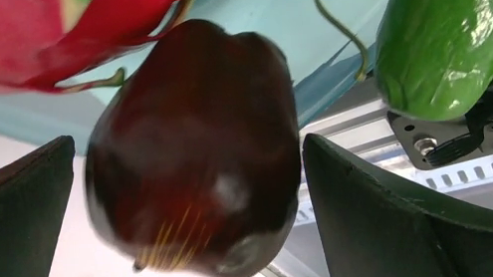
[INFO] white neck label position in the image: Not found
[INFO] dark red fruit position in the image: 194,156
